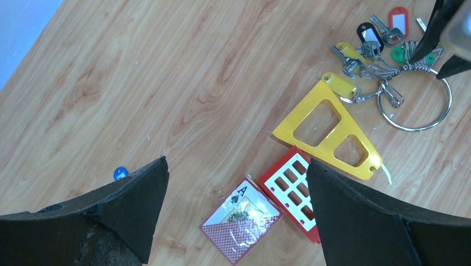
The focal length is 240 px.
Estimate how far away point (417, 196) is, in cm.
28.5
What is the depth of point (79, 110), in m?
0.39
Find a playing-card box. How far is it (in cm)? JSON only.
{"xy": [241, 221], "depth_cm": 29.6}
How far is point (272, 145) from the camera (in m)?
0.33
